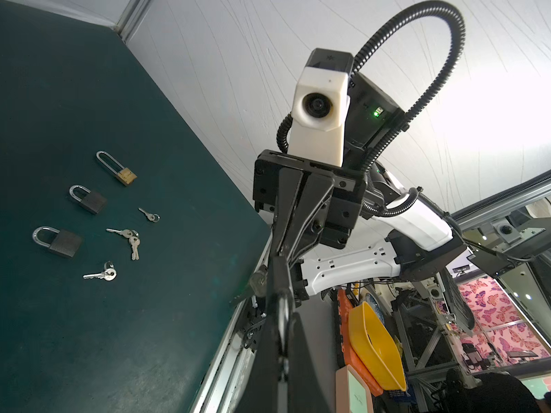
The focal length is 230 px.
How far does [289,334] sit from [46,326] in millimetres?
356

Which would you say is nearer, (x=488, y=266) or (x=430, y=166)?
(x=488, y=266)

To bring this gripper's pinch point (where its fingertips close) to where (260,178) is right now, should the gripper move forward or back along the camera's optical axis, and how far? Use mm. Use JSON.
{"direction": "forward", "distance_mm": 124}

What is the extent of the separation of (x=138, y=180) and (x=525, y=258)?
2.748ft

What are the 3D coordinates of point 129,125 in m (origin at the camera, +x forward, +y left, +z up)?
(0.524, 0.331, 0.173)

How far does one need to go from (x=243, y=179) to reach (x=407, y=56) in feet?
1.852

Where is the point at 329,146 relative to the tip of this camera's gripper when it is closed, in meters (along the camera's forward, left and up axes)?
(0.095, -0.045, 0.095)

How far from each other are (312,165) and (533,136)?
2.364ft

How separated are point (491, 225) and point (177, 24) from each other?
1.044m

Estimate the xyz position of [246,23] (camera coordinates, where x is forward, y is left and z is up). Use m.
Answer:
(0.610, 0.078, 0.463)

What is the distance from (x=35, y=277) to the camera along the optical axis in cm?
29.5

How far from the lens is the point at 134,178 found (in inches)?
18.09

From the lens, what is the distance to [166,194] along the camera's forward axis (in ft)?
1.693

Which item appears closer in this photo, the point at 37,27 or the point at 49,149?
the point at 49,149

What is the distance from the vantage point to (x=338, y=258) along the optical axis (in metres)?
0.496

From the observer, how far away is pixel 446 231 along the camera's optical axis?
0.375 meters

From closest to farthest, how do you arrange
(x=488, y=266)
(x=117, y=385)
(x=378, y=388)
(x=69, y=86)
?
(x=117, y=385) < (x=69, y=86) < (x=488, y=266) < (x=378, y=388)

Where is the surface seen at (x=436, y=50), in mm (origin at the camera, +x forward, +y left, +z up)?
(543, -389, 353)

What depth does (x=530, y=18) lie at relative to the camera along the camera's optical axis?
0.483m

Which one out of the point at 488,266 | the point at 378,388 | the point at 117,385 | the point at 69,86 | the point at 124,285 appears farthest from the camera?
the point at 378,388

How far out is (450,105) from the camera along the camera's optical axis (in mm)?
581

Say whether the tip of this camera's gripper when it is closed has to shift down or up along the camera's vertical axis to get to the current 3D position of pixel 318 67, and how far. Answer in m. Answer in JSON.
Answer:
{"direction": "up", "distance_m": 0.134}

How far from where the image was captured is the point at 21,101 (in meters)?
0.373

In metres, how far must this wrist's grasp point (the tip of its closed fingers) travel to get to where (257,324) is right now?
0.464

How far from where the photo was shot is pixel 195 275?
18.85 inches

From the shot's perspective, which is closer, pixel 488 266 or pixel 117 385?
pixel 117 385

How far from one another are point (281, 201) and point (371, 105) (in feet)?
0.464
